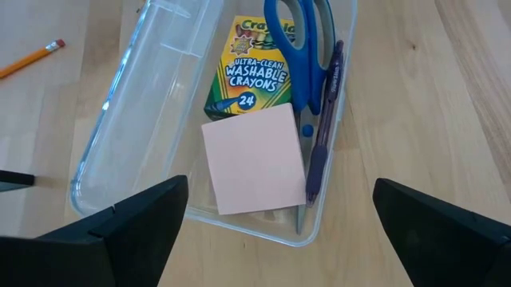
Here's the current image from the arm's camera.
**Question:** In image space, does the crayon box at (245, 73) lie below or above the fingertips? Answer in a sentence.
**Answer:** In the image, the crayon box at (245, 73) is above the fingertips.

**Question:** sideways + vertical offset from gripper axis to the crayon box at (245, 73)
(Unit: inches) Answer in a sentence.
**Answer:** Slide 0.8 in to the left and 1.5 in up.

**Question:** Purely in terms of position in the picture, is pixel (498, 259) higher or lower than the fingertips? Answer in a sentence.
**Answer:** In the picture, pixel (498, 259) appears lower than the fingertips.

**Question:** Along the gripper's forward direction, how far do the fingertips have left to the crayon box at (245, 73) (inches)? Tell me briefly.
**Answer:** 4.9 in ahead.

